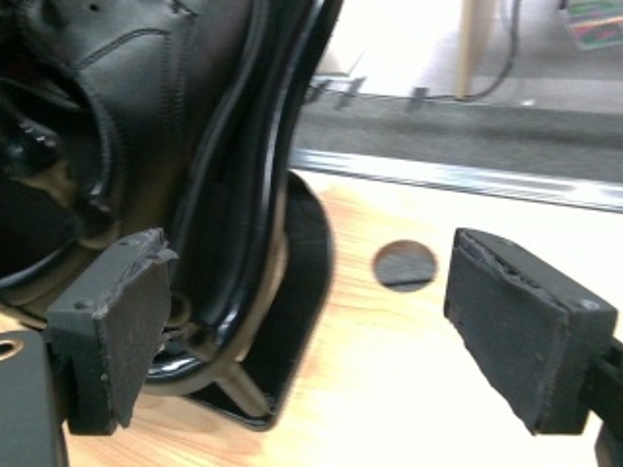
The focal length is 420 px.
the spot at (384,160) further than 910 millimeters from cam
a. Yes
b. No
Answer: a
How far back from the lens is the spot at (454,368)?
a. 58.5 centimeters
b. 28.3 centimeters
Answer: b
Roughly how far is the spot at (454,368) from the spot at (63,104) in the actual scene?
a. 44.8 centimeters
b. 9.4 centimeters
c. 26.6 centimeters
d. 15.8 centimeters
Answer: c
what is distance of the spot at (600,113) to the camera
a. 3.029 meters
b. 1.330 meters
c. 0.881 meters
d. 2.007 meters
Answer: b
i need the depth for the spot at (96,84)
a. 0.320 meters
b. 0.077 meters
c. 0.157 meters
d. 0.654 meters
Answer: c
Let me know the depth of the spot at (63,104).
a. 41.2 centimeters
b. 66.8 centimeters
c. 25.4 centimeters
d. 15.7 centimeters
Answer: d
